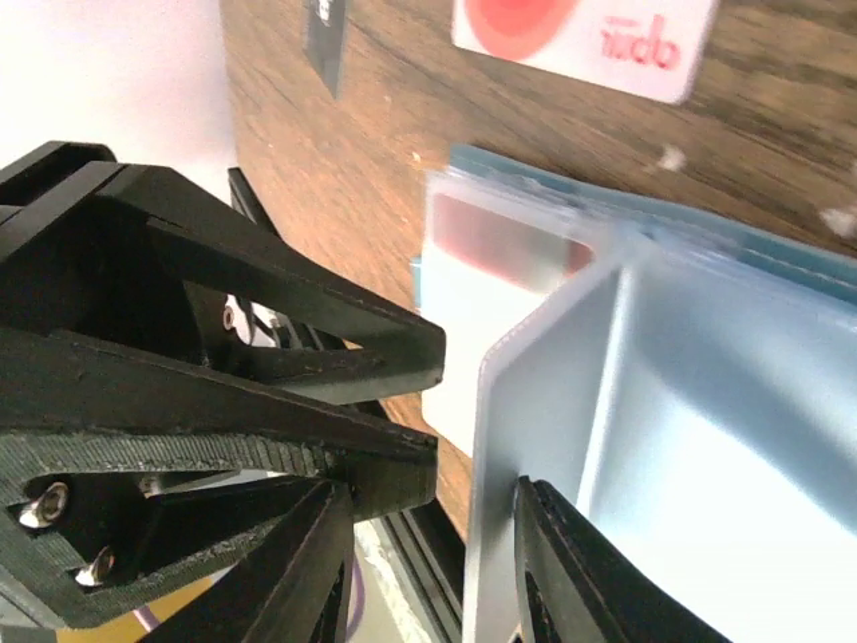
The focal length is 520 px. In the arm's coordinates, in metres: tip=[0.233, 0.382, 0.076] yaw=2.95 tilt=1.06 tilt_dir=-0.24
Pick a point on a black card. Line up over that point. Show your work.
Black card: at (326, 23)
Where the gripper would land: (493, 486)
Error right in the picture: about -0.203 m
Error up in the picture: about 0.103 m
Picture right, in the arm's axes = (cos(yaw), sin(yaw)) = (cos(2.95), sin(2.95)) = (-0.982, 0.190)
Picture up, in the arm's axes = (-sin(yaw), cos(yaw)) = (-0.190, -0.982)
Move = error right * picture right + error up * picture up = -0.203 * (-0.982, 0.190) + 0.103 * (-0.190, -0.982) = (0.180, -0.140) m
Goal = tip + move = (0.233, 0.382) + (0.180, -0.140) = (0.413, 0.242) m
Length of the move = sqrt(0.180^2 + (-0.140)^2) = 0.228 m
Lined up before the move (within 0.02 m)? 0.228 >= 0.02, so no
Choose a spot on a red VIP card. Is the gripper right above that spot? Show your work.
Red VIP card: at (638, 47)
Where the gripper would land: (493, 486)
Error right in the picture: about -0.019 m, after correcting for the viewing angle (in raw pixels, the point is right of the landing spot)
Error up in the picture: about 0.079 m
Picture right, in the arm's axes = (cos(yaw), sin(yaw)) = (cos(2.95), sin(2.95)) = (-0.982, 0.190)
Picture up, in the arm's axes = (-sin(yaw), cos(yaw)) = (-0.190, -0.982)
Move = error right * picture right + error up * picture up = -0.019 * (-0.982, 0.190) + 0.079 * (-0.190, -0.982) = (0.004, -0.081) m
Goal = tip + move = (0.233, 0.382) + (0.004, -0.081) = (0.237, 0.301) m
Length of the move = sqrt(0.004^2 + (-0.081)^2) = 0.081 m
Lined up (within 0.02 m)? 0.081 >= 0.02, so no
